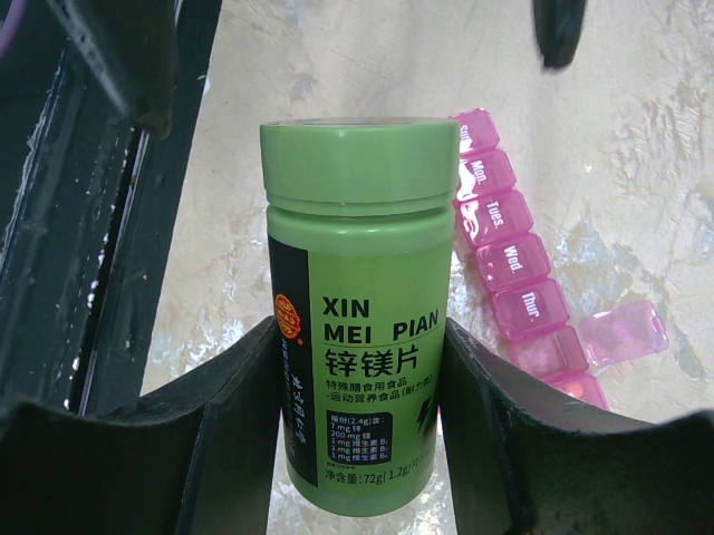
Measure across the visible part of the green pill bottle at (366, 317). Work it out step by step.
True size ≈ 4.4 cm
Edge pixels: (276, 319), (445, 316)
Size in the image = √((445 - 276)² + (319 - 316)²) = 169 px
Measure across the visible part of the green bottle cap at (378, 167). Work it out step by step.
True size ≈ 4.5 cm
Edge pixels: (263, 167), (456, 167)
Size in the image = 456 - 263 = 193 px
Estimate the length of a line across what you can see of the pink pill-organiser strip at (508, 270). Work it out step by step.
True size ≈ 4.1 cm
Edge pixels: (482, 281), (547, 255)
Size in the image = √((547 - 482)² + (281 - 255)²) = 70 px
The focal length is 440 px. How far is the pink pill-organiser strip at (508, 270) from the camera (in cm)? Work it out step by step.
Distance = focal length · true size / size in the image = 440 · 4.1 / 70 = 25.8 cm
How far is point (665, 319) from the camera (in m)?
0.267
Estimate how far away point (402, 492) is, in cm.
12.7
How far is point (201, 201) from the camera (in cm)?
29.0
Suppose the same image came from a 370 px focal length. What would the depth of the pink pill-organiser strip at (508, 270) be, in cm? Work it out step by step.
Distance = focal length · true size / size in the image = 370 · 4.1 / 70 = 21.7 cm
